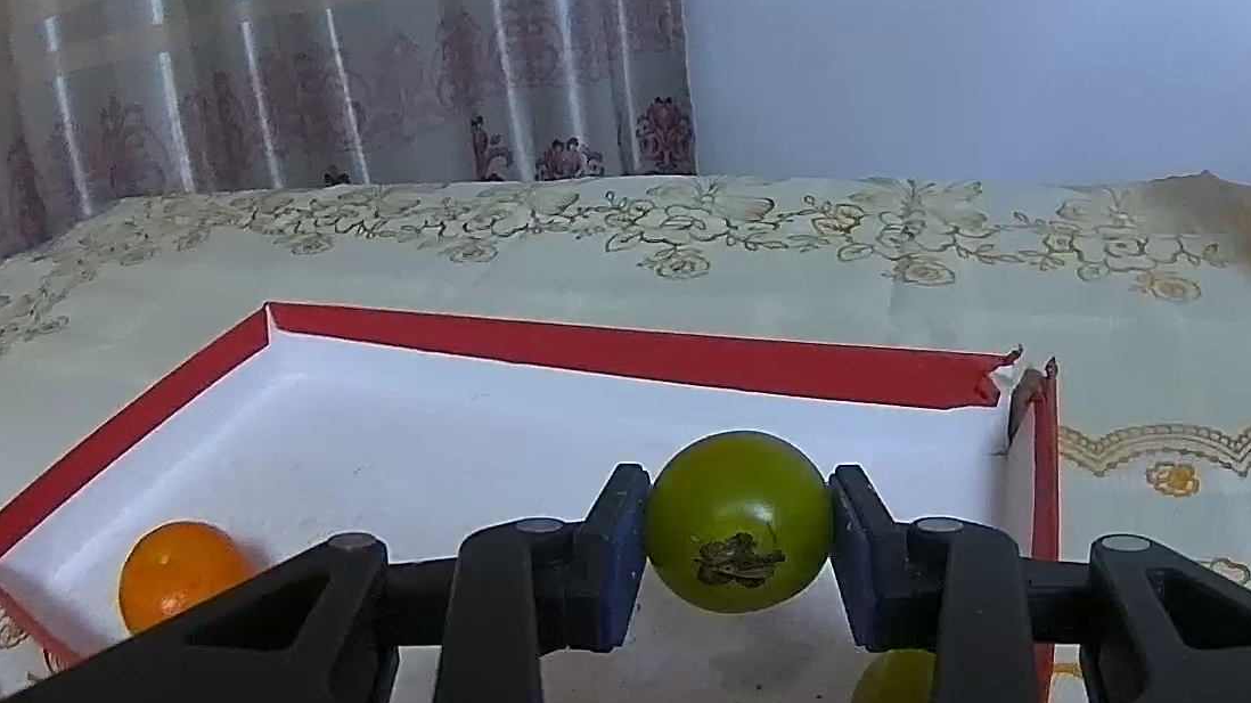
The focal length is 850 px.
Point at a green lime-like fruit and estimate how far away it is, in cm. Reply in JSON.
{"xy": [742, 512], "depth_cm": 11.9}
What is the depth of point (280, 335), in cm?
33.6
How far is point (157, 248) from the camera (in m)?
0.495
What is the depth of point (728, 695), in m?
0.191
